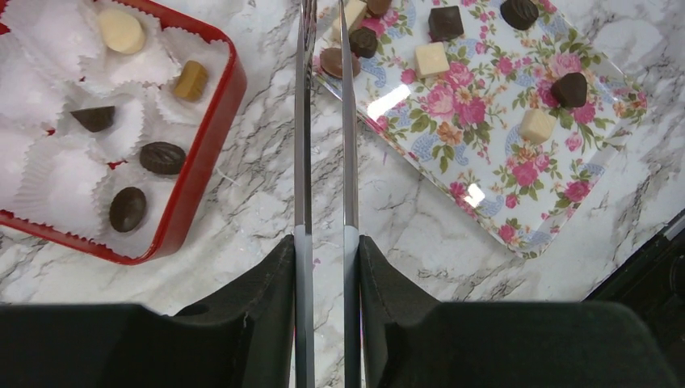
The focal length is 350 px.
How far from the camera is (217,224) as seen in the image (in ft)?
0.995

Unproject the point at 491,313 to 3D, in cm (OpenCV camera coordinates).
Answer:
(1.4, 1.1, 3.4)

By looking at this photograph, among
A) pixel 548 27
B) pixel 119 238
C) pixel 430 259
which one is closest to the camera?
pixel 119 238

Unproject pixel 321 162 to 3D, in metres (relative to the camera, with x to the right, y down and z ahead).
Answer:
(-0.022, -0.032, 0.317)

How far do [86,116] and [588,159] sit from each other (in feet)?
1.494

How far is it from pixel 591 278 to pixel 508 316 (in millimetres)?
392

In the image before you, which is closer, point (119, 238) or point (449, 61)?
point (119, 238)

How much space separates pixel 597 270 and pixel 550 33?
0.242 m

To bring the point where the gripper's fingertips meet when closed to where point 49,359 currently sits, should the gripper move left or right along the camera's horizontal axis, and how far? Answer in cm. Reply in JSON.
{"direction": "left", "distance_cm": 1.9}

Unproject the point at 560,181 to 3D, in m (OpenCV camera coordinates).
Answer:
(0.211, -0.016, 0.342)

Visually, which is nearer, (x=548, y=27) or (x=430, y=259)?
(x=430, y=259)

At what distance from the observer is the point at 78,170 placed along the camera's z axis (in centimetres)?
27.9

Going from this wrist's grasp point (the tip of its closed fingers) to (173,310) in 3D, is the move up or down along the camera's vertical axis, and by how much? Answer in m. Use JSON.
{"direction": "down", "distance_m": 0.077}

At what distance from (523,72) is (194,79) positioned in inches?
12.04

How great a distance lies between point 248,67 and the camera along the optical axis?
1.028 feet

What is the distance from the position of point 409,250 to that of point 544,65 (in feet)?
0.753

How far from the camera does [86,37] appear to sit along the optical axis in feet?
0.904

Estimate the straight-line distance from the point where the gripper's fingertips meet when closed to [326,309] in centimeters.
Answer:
18.1

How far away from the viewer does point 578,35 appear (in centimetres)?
34.0

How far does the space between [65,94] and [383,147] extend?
0.264m

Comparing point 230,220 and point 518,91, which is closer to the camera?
point 230,220

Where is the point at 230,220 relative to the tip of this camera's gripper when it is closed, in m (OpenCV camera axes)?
(-0.093, 0.001, 0.156)

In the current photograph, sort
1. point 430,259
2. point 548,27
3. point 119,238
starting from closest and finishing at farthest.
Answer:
point 119,238 < point 430,259 < point 548,27

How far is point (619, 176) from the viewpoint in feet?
1.161

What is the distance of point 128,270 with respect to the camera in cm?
29.3

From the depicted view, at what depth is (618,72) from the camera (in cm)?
34.1

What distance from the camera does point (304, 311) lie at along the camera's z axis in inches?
4.52
